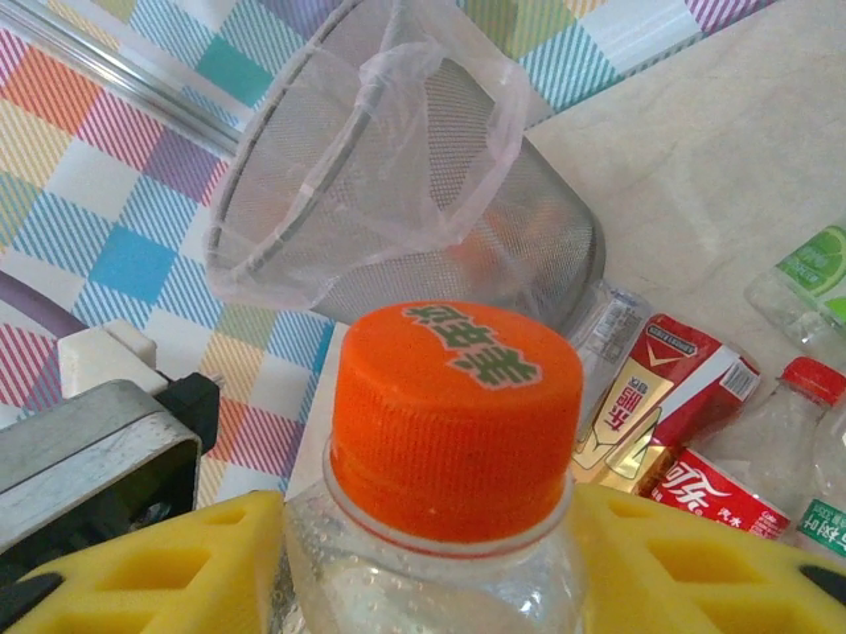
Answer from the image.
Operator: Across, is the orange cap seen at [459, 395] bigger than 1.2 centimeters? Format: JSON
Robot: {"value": true}
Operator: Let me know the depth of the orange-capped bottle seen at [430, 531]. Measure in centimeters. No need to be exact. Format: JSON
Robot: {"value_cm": 6}
